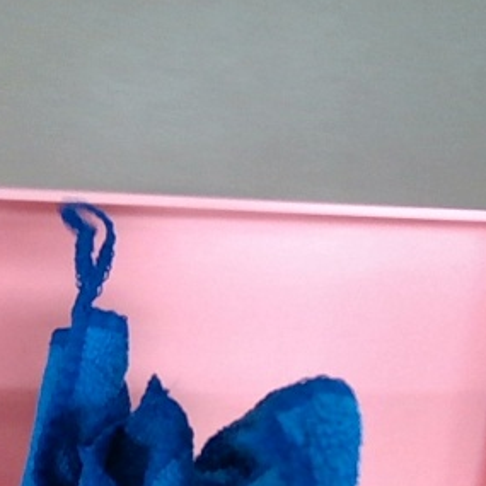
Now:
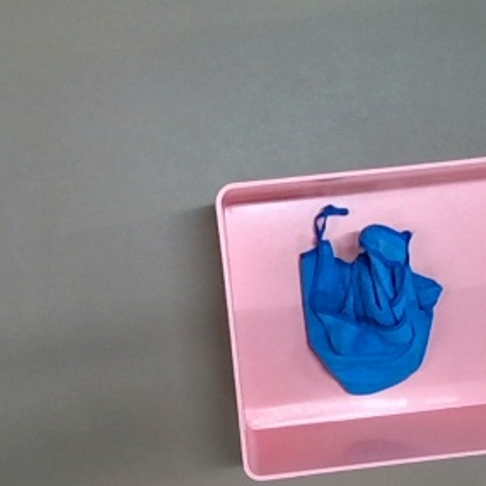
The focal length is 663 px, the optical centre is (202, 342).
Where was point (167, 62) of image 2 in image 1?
out of view
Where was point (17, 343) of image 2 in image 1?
out of view
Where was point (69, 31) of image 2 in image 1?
out of view
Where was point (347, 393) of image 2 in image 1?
out of view
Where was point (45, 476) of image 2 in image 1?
out of view
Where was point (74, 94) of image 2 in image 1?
out of view
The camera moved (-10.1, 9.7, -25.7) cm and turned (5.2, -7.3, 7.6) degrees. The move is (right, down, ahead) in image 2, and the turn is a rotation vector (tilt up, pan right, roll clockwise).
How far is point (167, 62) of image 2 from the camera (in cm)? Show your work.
Same point in image 1: out of view, so can't triangulate
Depth by eye ≈ 57.8 cm
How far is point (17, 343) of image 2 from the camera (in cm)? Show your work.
Same point in image 1: out of view, so can't triangulate
Depth by eye ≈ 62.0 cm
